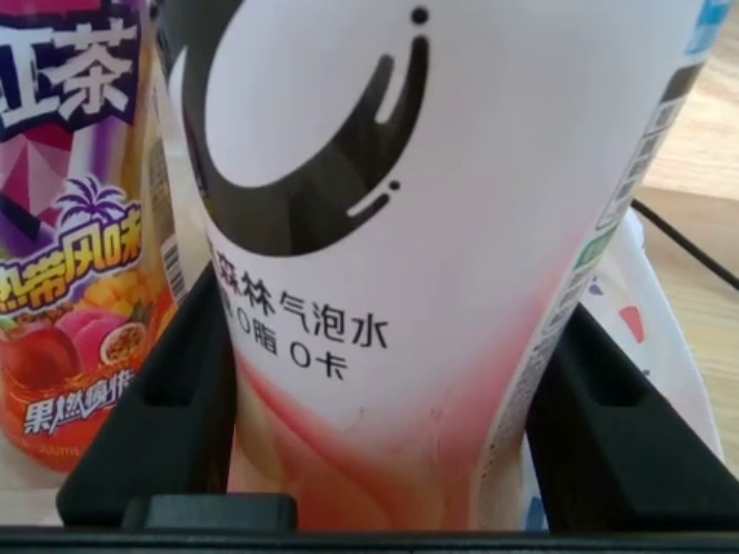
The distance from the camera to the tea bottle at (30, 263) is 117 millimeters.
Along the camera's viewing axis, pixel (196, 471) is 72 millimeters out.
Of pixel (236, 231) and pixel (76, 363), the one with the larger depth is pixel (76, 363).
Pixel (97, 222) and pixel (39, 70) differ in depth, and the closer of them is pixel (39, 70).
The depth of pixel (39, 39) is 91 millimeters.
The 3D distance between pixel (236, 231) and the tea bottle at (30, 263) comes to 86 millimeters.
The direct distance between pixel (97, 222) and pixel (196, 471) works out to 76 millimeters.
